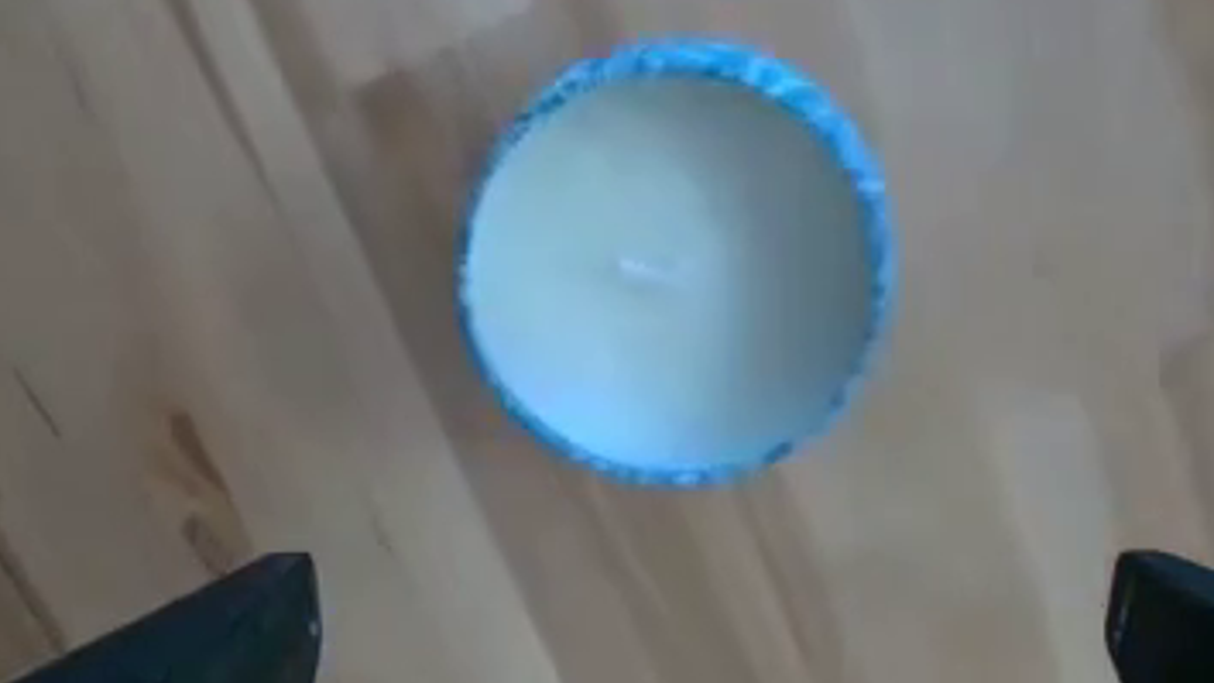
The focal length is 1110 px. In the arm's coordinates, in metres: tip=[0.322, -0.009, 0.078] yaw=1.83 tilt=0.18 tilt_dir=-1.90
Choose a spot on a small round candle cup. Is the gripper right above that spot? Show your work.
Small round candle cup: pixel (673, 262)
Spot straight below the gripper: (761, 434)
Error right in the image ~ -0.013 m
Error up in the image ~ 0.024 m
Image right, in the arm's axes = (cos(yaw), sin(yaw)) = (cos(1.83), sin(1.83)) = (-0.256, 0.967)
Image up, in the arm's axes = (-sin(yaw), cos(yaw)) = (-0.967, -0.256)
Move = error right * image right + error up * image up = -0.013 * (-0.256, 0.967) + 0.024 * (-0.967, -0.256) = (-0.020, -0.019) m
Goal = tip + move = (0.322, -0.009) + (-0.020, -0.019) = (0.302, -0.028) m
Distance to move = sqrt((-0.020)**2 + (-0.019)**2) = 0.028 m
Lined up (within 0.02 m)? 0.028 >= 0.02, so no
